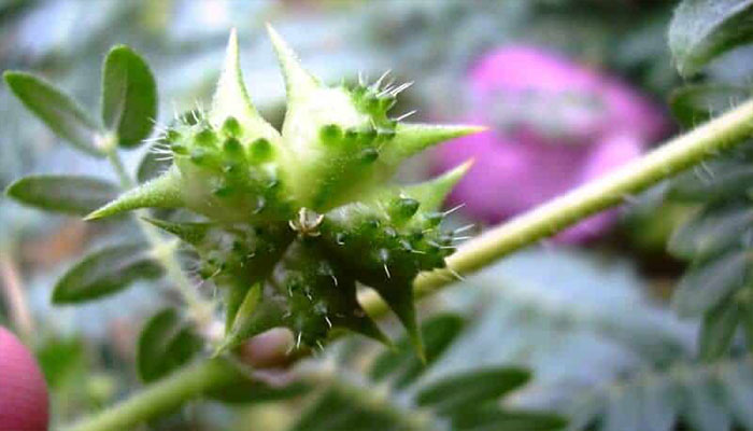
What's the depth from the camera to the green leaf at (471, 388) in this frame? 7.4 cm from the camera.
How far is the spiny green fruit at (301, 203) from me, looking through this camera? Depth: 5.5 cm.
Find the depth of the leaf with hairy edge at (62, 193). About 6.7 cm from the camera.
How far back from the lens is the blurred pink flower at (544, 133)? 12.0 cm from the camera.
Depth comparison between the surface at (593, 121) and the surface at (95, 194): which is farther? The surface at (593, 121) is further away.
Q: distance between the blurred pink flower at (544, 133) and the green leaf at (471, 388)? 4.9 cm
